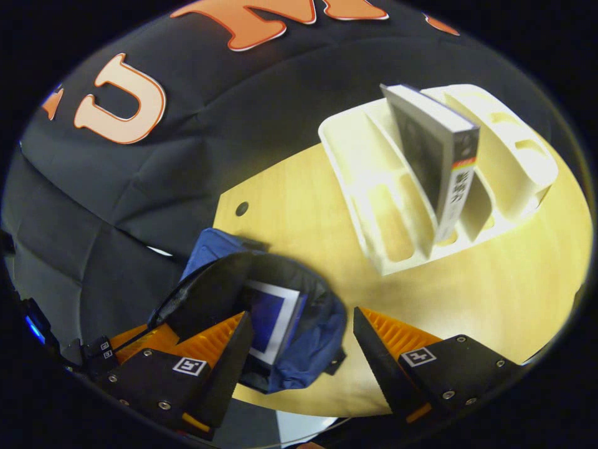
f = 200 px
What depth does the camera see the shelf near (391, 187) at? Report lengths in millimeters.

I'd estimate 366 millimeters.

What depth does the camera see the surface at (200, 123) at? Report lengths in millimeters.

I'd estimate 393 millimeters.

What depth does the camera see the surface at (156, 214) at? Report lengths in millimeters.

I'd estimate 585 millimeters.

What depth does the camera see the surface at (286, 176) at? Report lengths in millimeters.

I'd estimate 568 millimeters.

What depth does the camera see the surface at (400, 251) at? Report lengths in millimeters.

I'd estimate 307 millimeters.

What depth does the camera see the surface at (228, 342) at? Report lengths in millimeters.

I'd estimate 96 millimeters.

